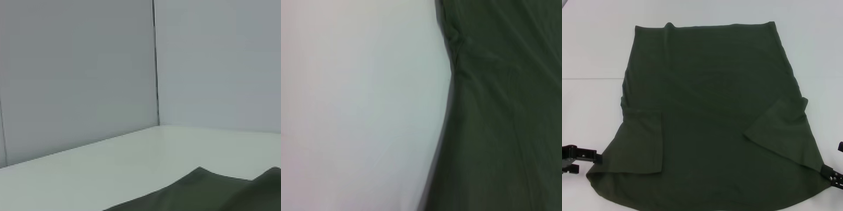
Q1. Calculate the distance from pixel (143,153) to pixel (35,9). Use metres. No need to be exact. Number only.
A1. 0.3

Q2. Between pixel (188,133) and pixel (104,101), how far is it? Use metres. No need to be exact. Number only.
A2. 0.2

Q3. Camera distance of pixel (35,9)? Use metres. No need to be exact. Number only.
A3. 1.2

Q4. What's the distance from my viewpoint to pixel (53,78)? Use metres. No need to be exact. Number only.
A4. 1.2

